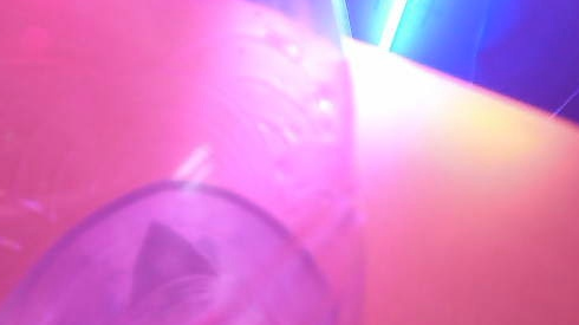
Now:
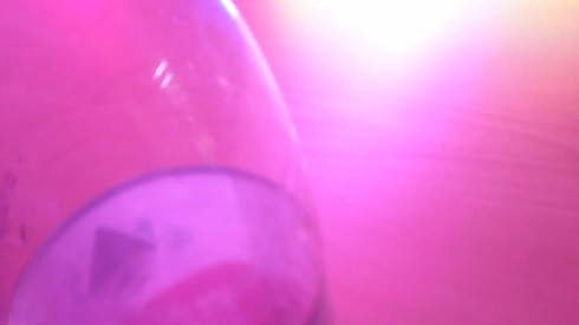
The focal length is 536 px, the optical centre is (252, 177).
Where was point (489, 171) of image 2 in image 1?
out of view
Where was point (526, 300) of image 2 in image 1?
out of view
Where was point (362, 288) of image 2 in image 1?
out of view
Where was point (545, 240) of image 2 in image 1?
out of view
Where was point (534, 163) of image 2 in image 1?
out of view
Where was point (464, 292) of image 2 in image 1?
out of view
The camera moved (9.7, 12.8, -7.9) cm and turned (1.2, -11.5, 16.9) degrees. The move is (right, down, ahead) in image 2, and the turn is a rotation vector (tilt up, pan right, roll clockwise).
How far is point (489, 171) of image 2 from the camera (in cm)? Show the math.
Match in image 1: out of view, so can't triangulate
Depth by eye ≈ 28.6 cm
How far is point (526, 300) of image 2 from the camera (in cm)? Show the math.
Match in image 1: out of view, so can't triangulate
Depth by eye ≈ 22.7 cm
